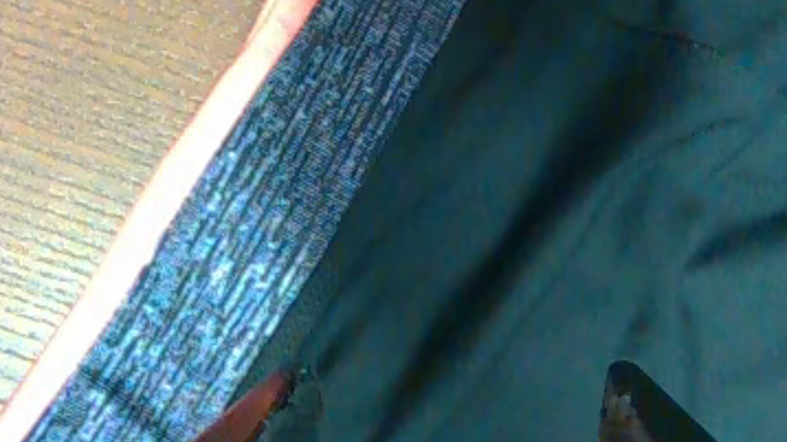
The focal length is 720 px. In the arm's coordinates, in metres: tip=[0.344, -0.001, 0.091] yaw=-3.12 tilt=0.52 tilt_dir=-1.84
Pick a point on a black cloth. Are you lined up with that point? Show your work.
Black cloth: at (759, 170)
Going straight down, the gripper lands at: (387, 282)
Gap right in the image ~ 0.112 m
Gap up in the image ~ 0.032 m
Image right, in the arm's axes = (cos(yaw), sin(yaw)) = (cos(-3.12), sin(-3.12)) = (-1.000, -0.022)
Image up, in the arm's axes = (-sin(yaw), cos(yaw)) = (0.022, -1.000)
Move = gap right * image right + gap up * image up = 0.112 * (-1.000, -0.022) + 0.032 * (0.022, -1.000) = (-0.111, -0.034) m
New position = tip + move = (0.344, -0.001) + (-0.111, -0.034) = (0.233, -0.035) m
Distance to move = sqrt((-0.111)**2 + (-0.034)**2) = 0.116 m
Lined up (within 0.02 m)? 0.116 >= 0.02, so no
